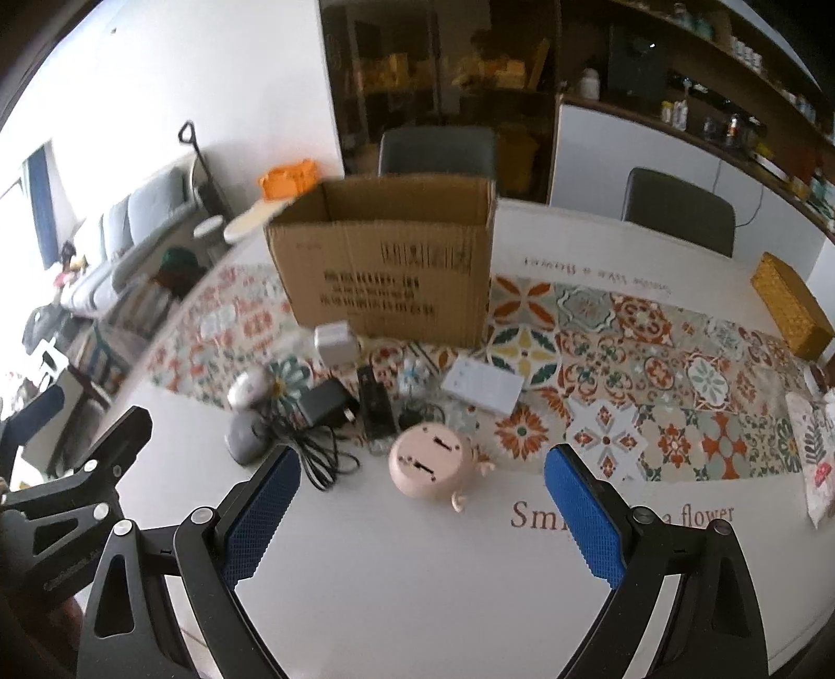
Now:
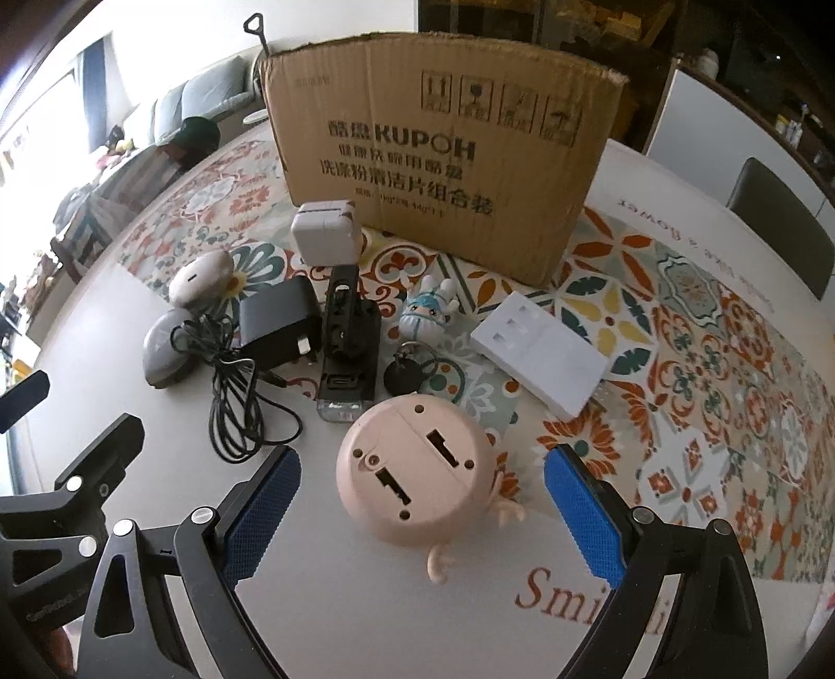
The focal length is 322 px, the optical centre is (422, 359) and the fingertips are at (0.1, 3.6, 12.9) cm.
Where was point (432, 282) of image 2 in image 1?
[410, 362]
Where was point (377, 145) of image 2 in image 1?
[359, 285]
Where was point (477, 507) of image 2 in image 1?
[468, 467]
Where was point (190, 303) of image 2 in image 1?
[252, 406]
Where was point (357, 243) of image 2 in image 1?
[357, 347]
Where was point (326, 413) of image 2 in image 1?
[373, 449]
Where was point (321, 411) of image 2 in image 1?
[371, 448]
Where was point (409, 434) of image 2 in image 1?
[423, 442]
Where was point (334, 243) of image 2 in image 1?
[344, 351]
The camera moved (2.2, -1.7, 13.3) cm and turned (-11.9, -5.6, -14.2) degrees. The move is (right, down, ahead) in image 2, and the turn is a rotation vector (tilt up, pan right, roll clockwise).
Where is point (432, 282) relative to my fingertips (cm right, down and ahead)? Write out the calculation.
In image 1: (410, 362)
Lens distortion: small
Corrected for the turn = (410, 362) rotated by (11.9, 5.6, 14.2) degrees = (449, 296)
Shift in x = 449 - 432 = 17 px
Pixels from centre = 449 - 422 = 27 px
Depth = (focal length · move right - pixels from centre · move ahead) / shift = (322 · 2.2 - 27 · 13.3) / 17 = (708.4 - 359.1) / 17 = 349.3 / 17 = 20.5 cm
Right of the camera = (x - centre x) · depth / focal length = (432 - 422) · 20.5 / 322 = 0.6 cm
Down from the camera = (y - centre y) · depth / focal length = (282 - 359) · 20.5 / 322 = -4.9 cm
Offset = (right, down, depth) - fingertips = (0.6, -4.9, 20.5) - (0.1, 3.6, 12.9) = (0.5, -8.5, 7.6) cm
Between the fingers? no
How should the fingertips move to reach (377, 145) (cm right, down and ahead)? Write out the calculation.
In image 1: (359, 285)
Lens distortion: too large to triangulate
Depth by eye ≈ 16.3 cm
Right of the camera ≈ -2.7 cm
Down from the camera ≈ -13.0 cm
Offset = (right, down, depth) - fingertips = (-2.7, -13.0, 16.3) - (0.1, 3.6, 12.9) = (-2.8, -16.6, 3.4) cm
Between the fingers? no
